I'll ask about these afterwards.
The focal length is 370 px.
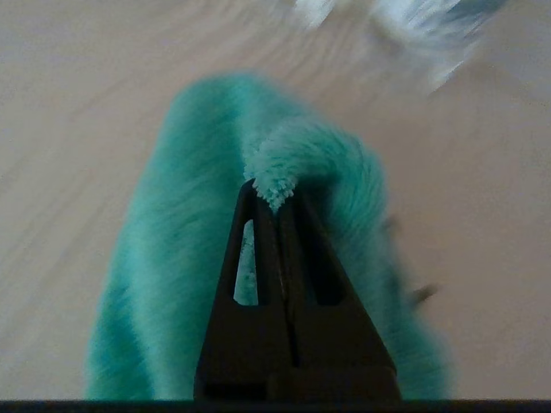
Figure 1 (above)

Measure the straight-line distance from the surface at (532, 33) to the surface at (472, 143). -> ~94 millimetres
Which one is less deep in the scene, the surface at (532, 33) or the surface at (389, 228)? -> the surface at (389, 228)
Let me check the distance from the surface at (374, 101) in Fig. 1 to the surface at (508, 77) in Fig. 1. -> ~84 millimetres
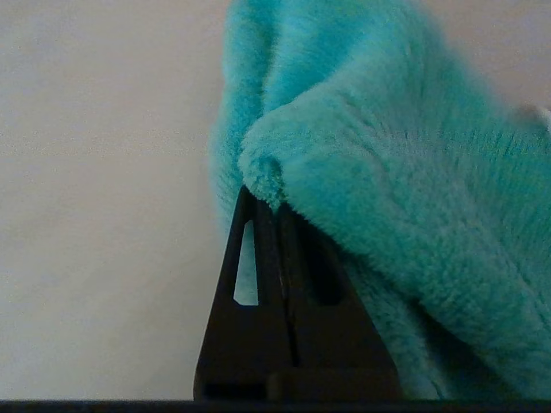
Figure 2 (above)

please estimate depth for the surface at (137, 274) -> ~137 millimetres
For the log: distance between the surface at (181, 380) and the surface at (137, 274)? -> ~42 millimetres
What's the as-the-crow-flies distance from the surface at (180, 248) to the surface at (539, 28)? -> ~173 millimetres
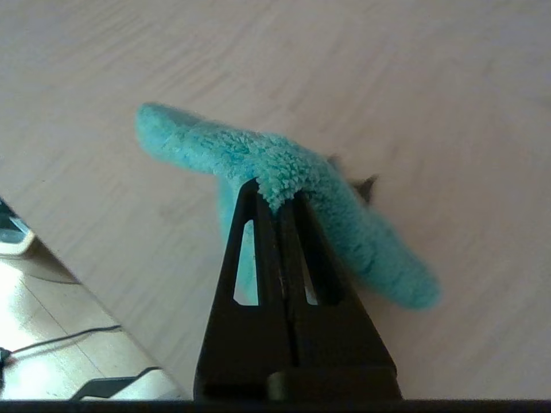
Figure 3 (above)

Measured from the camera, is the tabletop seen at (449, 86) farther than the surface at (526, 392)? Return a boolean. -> true
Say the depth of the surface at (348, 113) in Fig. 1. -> ~191 millimetres
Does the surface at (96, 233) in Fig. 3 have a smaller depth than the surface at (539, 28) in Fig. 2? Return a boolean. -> false
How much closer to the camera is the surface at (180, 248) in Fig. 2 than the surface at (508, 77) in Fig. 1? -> 78 millimetres
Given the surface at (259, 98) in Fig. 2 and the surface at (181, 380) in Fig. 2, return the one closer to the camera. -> the surface at (181, 380) in Fig. 2
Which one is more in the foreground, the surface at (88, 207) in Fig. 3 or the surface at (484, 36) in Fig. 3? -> the surface at (88, 207) in Fig. 3
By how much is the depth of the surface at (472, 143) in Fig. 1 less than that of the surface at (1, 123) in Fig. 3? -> 72 millimetres
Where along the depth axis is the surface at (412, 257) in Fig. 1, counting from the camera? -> ~161 millimetres
